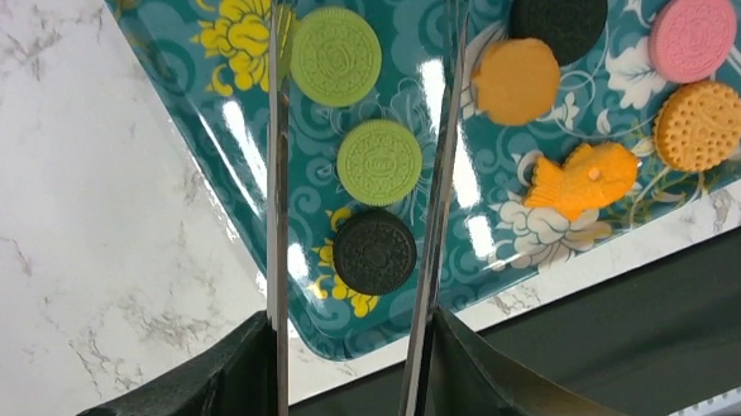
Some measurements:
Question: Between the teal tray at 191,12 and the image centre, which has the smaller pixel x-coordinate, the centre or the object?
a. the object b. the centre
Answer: a.

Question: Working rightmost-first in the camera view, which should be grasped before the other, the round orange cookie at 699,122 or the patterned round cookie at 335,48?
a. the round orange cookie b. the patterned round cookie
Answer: a.

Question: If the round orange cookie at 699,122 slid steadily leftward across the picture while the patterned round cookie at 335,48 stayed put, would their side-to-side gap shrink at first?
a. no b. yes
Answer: b.

